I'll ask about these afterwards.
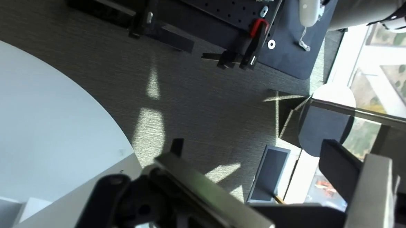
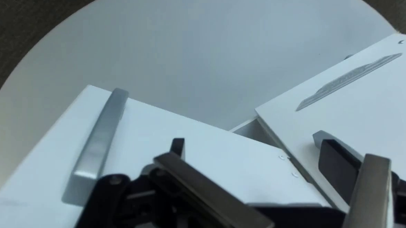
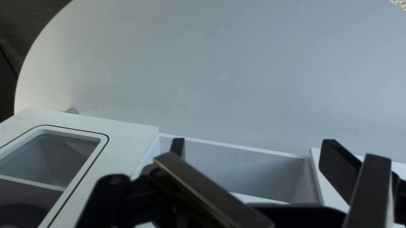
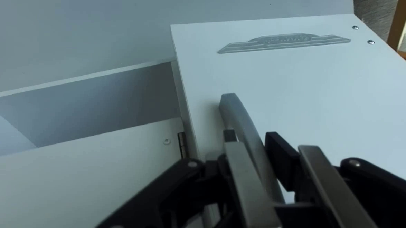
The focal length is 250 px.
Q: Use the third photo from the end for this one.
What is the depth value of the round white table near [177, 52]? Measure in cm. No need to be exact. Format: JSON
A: {"result_cm": 43}
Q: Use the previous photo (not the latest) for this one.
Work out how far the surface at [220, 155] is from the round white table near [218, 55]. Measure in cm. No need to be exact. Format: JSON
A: {"result_cm": 17}
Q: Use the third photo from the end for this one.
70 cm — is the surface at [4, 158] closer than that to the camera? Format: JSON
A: {"result": true}
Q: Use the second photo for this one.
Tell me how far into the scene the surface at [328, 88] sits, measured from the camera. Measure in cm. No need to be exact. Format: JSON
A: {"result_cm": 36}
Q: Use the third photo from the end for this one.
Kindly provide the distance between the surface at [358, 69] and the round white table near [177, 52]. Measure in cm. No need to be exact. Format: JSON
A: {"result_cm": 28}
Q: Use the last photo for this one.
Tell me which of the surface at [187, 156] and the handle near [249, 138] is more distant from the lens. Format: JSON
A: {"result": "surface at [187, 156]"}
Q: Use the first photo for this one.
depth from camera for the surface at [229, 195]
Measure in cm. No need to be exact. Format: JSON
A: {"result_cm": 9}
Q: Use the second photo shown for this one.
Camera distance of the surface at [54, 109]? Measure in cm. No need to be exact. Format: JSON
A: {"result_cm": 44}
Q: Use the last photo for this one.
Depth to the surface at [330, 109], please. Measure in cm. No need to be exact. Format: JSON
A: {"result_cm": 22}
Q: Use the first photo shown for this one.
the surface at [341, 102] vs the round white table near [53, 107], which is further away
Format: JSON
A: {"result": "surface at [341, 102]"}
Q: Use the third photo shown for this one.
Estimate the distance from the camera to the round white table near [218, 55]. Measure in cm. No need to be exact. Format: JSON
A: {"result_cm": 42}
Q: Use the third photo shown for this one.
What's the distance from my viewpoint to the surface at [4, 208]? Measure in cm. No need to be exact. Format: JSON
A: {"result_cm": 35}
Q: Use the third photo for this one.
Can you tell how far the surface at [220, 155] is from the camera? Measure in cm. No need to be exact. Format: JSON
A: {"result_cm": 43}
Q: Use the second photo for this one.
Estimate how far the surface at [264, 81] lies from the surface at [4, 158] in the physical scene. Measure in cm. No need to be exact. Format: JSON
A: {"result_cm": 49}
